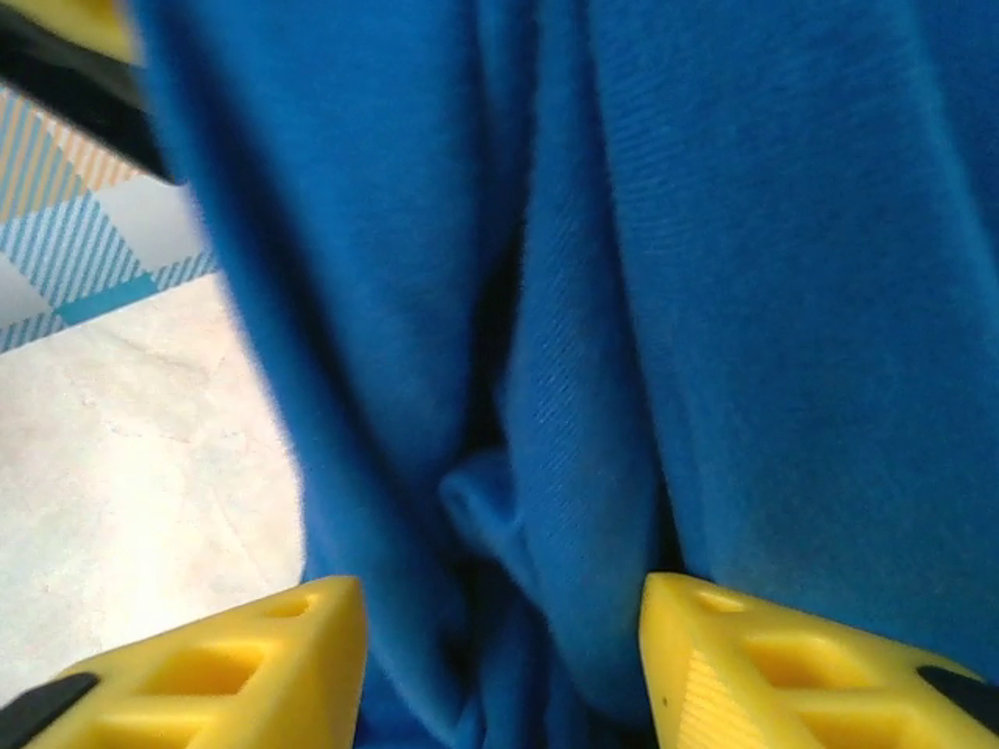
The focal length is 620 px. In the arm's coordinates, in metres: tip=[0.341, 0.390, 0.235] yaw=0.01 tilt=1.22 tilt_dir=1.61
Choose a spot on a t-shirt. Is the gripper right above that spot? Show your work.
T-shirt: pixel (718, 233)
Going straight down, the gripper lands at: (502, 607)
Gap right in the image ≈ 0.027 m
Gap up in the image ≈ 0.013 m
Image right, in the arm's axes = (cos(yaw), sin(yaw)) = (cos(0.01), sin(0.01)) = (1.000, 0.010)
Image up, in the arm's axes = (-sin(yaw), cos(yaw)) = (-0.010, 1.000)
Move = gap right * image right + gap up * image up = 0.027 * (1.000, 0.010) + 0.013 * (-0.010, 1.000) = (0.027, 0.013) m
Target = tip + move = (0.341, 0.390) + (0.027, 0.013) = (0.368, 0.403) m
Distance to move = sqrt(0.027^2 + 0.013^2) = 0.030 m
Lined up (within 0.02 m)? 0.030 >= 0.02, so no
